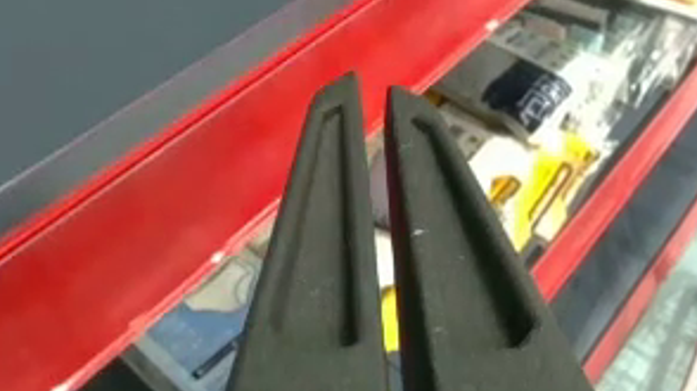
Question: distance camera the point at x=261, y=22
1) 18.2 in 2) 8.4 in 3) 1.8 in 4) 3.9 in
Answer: 2) 8.4 in

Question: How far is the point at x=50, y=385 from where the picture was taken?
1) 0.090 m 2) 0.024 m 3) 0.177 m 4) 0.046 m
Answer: 3) 0.177 m

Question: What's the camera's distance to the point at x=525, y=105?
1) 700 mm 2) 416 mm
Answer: 1) 700 mm

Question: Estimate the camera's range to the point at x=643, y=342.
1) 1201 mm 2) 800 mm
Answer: 1) 1201 mm

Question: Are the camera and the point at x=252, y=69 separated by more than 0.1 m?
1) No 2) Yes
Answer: 2) Yes

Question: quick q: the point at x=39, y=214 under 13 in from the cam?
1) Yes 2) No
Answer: 1) Yes

